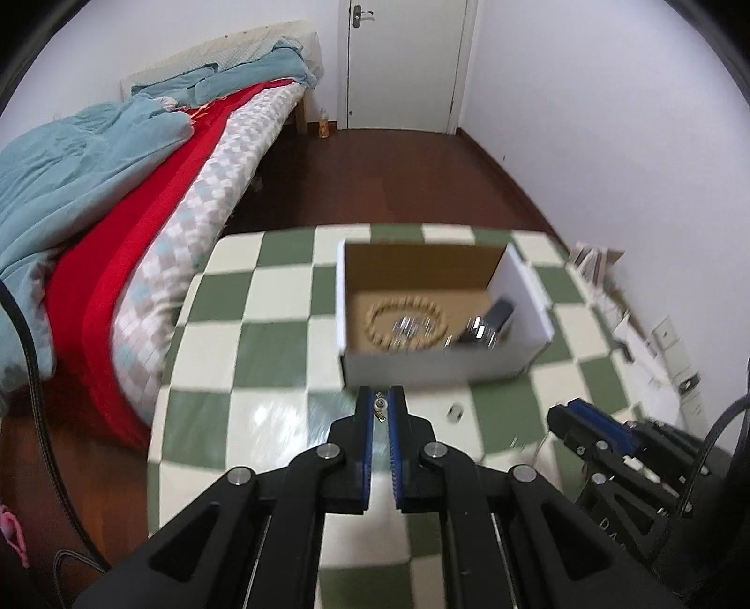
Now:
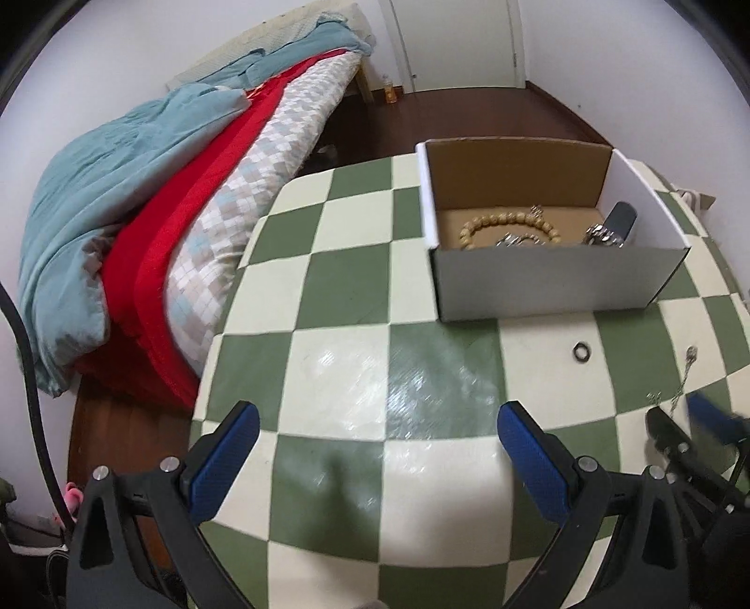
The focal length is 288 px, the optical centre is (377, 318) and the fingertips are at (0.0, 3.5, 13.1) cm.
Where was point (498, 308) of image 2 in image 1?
[390, 382]
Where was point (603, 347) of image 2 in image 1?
[475, 409]
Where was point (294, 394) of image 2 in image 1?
[236, 443]
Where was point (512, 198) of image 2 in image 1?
[414, 282]
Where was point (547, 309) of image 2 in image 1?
[429, 382]
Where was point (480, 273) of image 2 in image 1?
[375, 364]
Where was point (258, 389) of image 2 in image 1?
[204, 438]
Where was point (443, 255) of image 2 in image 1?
[349, 357]
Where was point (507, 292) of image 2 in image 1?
[396, 373]
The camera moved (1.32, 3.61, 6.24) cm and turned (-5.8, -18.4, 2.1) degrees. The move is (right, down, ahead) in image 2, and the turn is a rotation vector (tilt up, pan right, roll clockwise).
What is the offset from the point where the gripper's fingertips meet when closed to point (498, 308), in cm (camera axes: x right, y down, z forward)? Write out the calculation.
In image 1: (390, 382)
Lens distortion: small
Corrected for the turn = (390, 382) rotated by (5.8, 18.4, -2.1) degrees = (488, 353)
Parallax in y = 353 - 308 = 45 px
Pixels from centre = 353 - 318 = 35 px
Depth = (focal length · move down - pixels from centre · move ahead) / parallax = (288 · 3.61 - 35 · 6.24) / 45 = (1039.68 - 218.4) / 45 = 821.28 / 45 = 18.3 cm
Right of the camera ≈ 8.2 cm
Down from the camera ≈ -0.7 cm
From the fingertips = (right, down, depth) - fingertips = (8.2, -0.7, 18.3) - (0.0, 3.5, 13.1) = (8.2, -4.2, 5.2) cm
Would the fingertips close on that exact spot? no
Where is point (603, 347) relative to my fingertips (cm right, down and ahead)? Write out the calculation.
In image 1: (475, 409)
Lens distortion: too large to triangulate
Estimated depth ≈ 15.4 cm
Right of the camera ≈ 15.7 cm
Down from the camera ≈ 2.0 cm
From the fingertips = (right, down, depth) - fingertips = (15.7, 2.0, 15.4) - (0.0, 3.5, 13.1) = (15.7, -1.5, 2.3) cm
Would the fingertips close on that exact spot? no
